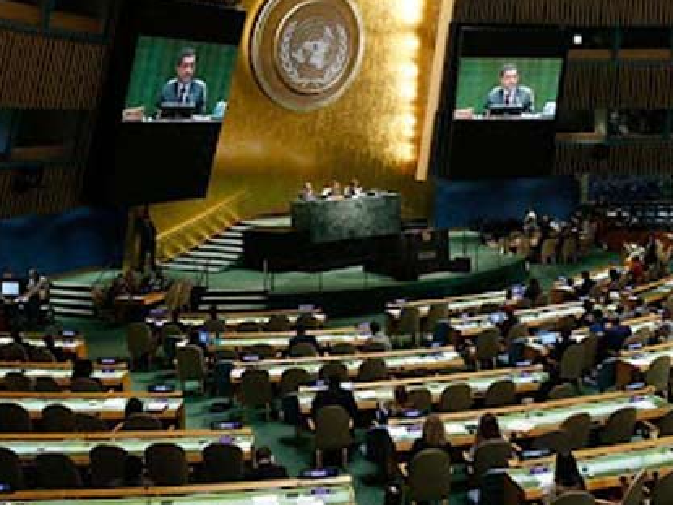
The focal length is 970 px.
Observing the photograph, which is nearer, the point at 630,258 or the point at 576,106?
the point at 630,258

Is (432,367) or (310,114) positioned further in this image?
(310,114)

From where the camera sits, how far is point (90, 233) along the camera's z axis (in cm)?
2259

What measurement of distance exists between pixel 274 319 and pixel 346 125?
10177 millimetres

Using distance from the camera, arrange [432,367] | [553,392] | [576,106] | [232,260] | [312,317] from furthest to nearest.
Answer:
[576,106] → [232,260] → [312,317] → [432,367] → [553,392]

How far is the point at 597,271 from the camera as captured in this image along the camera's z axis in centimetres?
2291

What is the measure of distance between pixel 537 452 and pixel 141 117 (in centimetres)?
1253

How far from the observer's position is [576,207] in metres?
30.4

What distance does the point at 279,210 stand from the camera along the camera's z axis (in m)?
24.7

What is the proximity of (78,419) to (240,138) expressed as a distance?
13.8 metres

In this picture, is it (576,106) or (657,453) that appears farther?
(576,106)

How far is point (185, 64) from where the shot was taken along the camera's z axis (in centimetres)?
1985

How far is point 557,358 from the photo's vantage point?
42.9ft

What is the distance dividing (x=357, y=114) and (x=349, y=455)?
1534cm

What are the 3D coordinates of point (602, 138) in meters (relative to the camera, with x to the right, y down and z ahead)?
(7.78, -3.32, 28.08)

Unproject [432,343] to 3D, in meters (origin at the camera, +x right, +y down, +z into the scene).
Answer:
(1.57, 1.49, 15.94)

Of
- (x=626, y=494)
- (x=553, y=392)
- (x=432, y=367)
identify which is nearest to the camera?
(x=626, y=494)

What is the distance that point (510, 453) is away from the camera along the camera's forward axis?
906cm

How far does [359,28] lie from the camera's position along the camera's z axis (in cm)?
2484

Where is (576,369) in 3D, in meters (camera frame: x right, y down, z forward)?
(3.21, 1.56, 12.95)

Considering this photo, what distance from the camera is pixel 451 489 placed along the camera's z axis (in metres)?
10.2

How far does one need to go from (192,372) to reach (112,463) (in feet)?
15.8

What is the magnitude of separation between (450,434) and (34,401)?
4682 mm
